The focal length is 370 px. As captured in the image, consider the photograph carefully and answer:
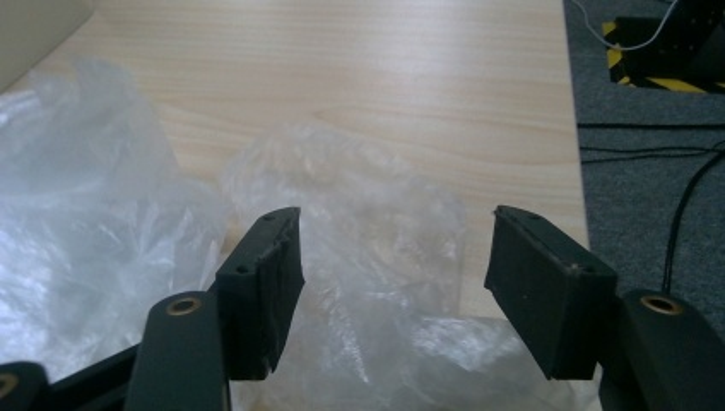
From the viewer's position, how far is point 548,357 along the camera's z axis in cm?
7.4

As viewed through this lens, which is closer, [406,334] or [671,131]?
[406,334]

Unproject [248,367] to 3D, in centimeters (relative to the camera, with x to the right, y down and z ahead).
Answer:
(-2.2, 3.1, 7.3)

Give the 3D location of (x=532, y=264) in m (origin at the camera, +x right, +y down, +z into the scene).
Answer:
(0.037, 0.012, 0.081)

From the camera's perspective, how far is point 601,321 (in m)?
0.069

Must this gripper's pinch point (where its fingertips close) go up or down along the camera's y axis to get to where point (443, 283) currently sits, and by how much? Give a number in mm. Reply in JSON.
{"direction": "down", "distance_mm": 21}

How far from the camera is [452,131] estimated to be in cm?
18.4

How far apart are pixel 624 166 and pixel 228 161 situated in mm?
1127

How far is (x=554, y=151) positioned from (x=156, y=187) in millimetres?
189

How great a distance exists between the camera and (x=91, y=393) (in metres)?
0.060

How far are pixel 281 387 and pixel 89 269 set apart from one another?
10.9cm

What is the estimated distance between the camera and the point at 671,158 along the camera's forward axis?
0.996 m

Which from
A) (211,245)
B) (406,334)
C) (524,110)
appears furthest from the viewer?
(524,110)

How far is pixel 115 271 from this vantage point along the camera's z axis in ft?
0.513

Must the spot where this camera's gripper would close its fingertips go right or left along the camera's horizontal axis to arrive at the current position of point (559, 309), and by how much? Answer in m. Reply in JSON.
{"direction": "right", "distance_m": 0.029}

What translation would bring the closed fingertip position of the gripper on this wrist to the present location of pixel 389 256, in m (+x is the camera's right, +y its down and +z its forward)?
(0.002, 0.011, 0.037)

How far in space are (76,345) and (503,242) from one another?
16.0 centimetres

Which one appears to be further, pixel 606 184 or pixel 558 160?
pixel 606 184

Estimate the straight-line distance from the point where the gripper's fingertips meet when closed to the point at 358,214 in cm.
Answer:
5.0

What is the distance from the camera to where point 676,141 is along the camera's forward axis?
1.027 meters

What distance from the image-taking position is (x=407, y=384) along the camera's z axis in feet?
0.332

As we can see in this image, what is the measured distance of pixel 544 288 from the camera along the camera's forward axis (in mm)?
76

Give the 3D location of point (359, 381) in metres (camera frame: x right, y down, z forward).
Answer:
(0.000, 0.056, 0.120)

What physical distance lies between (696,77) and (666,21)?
203 mm

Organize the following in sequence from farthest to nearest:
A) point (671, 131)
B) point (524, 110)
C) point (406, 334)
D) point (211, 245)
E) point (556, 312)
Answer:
point (671, 131) → point (524, 110) → point (211, 245) → point (406, 334) → point (556, 312)

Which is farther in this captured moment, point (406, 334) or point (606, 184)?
point (606, 184)

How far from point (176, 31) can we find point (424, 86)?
184mm
